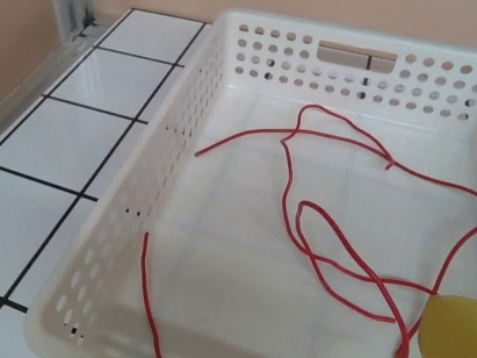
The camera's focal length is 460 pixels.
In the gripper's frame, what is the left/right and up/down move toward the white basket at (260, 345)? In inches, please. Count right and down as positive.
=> 1.7, 6.3
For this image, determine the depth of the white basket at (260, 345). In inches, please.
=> 11.1
